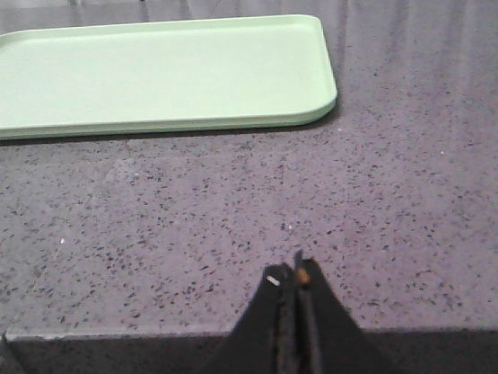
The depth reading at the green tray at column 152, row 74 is 41 cm.
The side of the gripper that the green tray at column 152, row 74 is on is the left.
